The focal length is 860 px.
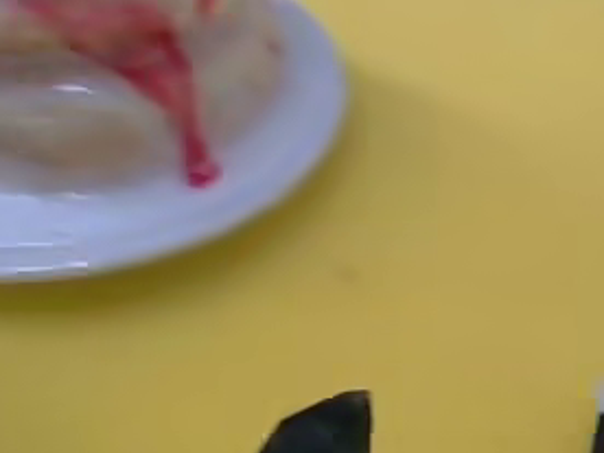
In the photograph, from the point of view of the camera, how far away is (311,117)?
187 mm

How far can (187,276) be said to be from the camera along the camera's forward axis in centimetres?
17.0

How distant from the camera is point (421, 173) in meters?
0.192

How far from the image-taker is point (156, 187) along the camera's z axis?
0.169 metres

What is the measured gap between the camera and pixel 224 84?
173mm

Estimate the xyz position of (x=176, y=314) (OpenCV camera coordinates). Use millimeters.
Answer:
(-23, 17, 163)

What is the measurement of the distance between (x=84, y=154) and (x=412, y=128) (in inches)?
3.06

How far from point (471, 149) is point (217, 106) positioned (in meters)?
0.061

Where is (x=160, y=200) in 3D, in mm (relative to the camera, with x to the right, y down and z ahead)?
(-26, -4, 167)

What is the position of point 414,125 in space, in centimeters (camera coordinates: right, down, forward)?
(2.7, -2.4, 20.6)

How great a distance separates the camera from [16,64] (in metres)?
0.157

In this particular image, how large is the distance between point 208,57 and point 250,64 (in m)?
0.012

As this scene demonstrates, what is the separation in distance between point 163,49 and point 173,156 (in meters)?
0.020

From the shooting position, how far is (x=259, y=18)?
17.8cm

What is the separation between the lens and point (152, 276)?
170 millimetres

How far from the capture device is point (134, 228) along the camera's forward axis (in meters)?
0.163
